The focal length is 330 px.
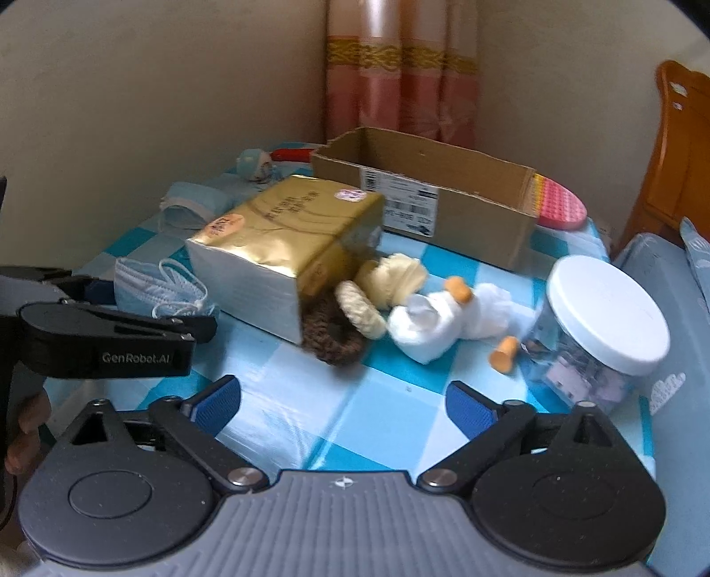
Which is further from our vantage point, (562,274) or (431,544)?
(562,274)

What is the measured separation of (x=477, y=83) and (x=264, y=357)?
1084 millimetres

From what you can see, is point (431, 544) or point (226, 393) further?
point (226, 393)

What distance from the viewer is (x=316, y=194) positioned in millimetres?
253

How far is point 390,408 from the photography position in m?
0.187

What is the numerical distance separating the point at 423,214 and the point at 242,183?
26.3cm

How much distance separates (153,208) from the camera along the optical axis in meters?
0.367

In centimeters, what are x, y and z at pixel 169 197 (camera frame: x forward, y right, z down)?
(32.1, -19.7, -12.1)

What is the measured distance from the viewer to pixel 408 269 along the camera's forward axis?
0.717 ft

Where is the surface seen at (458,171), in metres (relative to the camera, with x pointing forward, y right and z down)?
(0.369, 0.140, -0.165)

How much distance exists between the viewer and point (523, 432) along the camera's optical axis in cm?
7.4

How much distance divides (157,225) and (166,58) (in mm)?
218

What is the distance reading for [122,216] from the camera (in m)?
0.325

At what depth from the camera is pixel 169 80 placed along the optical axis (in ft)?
0.982

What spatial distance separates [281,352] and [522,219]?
0.224 meters

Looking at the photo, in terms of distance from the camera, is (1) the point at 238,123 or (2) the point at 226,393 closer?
(2) the point at 226,393

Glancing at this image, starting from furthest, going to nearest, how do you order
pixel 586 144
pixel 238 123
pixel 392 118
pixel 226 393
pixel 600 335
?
pixel 586 144
pixel 392 118
pixel 238 123
pixel 600 335
pixel 226 393

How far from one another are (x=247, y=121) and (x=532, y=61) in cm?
93.1

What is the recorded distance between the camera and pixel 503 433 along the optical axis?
7.2cm

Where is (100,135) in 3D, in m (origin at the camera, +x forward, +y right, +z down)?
(0.253, -0.267, -0.186)

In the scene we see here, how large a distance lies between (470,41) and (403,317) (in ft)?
3.111

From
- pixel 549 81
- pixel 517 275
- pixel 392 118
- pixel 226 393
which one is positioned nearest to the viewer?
pixel 226 393

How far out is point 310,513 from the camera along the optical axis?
0.047 metres
